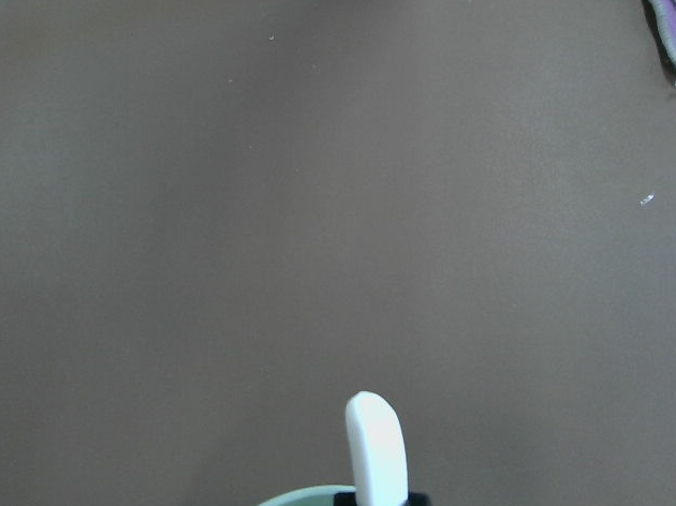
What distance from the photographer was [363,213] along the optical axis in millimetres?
292

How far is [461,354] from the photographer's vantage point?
25.5cm

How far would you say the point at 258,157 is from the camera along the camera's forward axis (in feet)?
1.04

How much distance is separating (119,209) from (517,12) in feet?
0.96

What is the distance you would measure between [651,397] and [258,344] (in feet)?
0.65

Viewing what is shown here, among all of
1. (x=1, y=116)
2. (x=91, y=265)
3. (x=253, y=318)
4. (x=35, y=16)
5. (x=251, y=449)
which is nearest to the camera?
(x=251, y=449)

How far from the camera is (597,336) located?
0.25 m

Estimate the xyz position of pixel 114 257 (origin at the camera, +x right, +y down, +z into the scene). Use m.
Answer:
(-0.137, 0.003, 0.304)

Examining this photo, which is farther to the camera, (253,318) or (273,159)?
(273,159)

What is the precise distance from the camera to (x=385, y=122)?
1.029 feet

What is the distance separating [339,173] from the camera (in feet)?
1.00

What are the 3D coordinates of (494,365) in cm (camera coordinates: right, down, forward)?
(7.9, 5.7, 25.1)

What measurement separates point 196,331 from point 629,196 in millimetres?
252

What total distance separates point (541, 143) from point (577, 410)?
0.15 m

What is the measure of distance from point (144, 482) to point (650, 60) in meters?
0.38

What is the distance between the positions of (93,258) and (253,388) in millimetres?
133

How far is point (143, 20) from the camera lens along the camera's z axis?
379 millimetres

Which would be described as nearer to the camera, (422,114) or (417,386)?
(417,386)

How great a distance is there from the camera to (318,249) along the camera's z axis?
11.33 inches

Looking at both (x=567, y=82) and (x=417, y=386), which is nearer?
(x=417, y=386)

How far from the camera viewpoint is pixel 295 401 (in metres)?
0.26

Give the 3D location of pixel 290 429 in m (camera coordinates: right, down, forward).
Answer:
(-0.024, 0.090, 0.253)

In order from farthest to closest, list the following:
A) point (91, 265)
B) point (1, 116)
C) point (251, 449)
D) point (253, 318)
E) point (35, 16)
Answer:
point (35, 16), point (1, 116), point (91, 265), point (253, 318), point (251, 449)
